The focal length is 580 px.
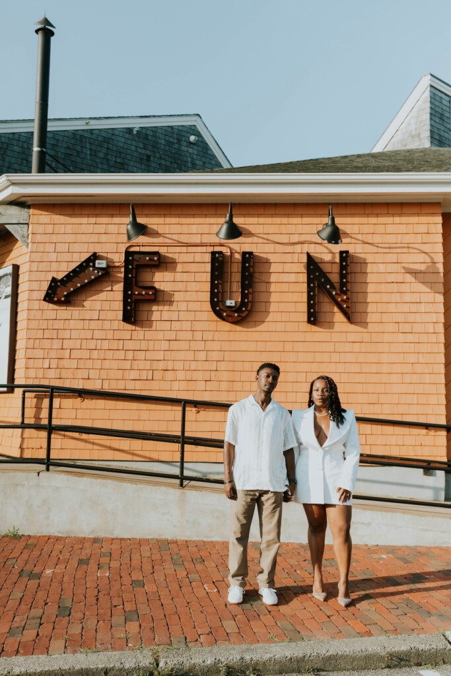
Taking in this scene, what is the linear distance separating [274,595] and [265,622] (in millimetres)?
307

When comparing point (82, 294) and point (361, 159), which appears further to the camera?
point (361, 159)

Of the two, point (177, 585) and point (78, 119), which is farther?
point (78, 119)

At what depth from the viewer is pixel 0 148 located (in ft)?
44.3

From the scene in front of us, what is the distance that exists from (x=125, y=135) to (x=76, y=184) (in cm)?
906

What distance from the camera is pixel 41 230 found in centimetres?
756

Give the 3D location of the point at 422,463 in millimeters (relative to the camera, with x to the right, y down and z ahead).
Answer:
(2375, 1513, 7012)

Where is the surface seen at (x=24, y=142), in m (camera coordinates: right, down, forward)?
(-4.83, -4.69, 13.97)

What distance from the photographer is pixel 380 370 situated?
7.18 metres

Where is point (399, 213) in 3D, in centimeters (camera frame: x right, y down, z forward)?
(221, -158, 738)

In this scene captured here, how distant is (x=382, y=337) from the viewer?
7.23m

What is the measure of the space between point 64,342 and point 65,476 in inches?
73.9

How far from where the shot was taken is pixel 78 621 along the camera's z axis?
396cm

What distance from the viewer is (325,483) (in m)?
4.27

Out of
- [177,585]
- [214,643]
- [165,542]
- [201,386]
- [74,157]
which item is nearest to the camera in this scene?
[214,643]

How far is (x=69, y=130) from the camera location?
1456 cm

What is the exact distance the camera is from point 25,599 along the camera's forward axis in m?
4.36

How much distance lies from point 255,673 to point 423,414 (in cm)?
437

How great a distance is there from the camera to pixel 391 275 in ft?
24.0

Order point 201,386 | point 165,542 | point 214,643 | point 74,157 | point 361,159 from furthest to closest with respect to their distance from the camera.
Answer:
point 74,157
point 361,159
point 201,386
point 165,542
point 214,643

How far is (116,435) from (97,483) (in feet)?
2.90

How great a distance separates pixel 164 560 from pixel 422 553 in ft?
8.19

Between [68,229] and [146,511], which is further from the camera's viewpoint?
[68,229]
